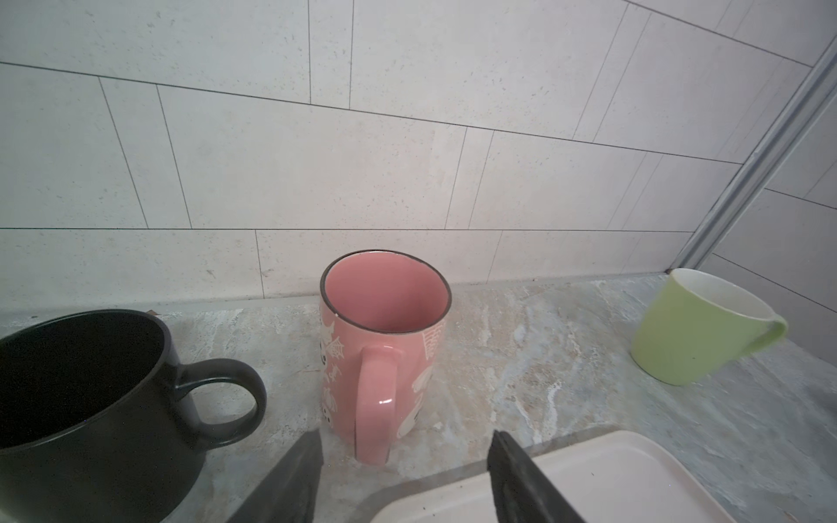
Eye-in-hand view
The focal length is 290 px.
How far in front of the end effector tip, along its axis, is the black mug, in inches?
About 0.8 inches, forward only.

Please report the left/right offset of the black mug from the gripper. Use inches.
It's 5.1 inches left.

Check whether the handle @ (379, 358) sits less than 0.97 inches away from the jaw tips. True or false?
false

What vertical jog, in the gripper's frame, puts the fingertips in line with the black mug, in inches?
Moving 1.1 inches down aligns it.

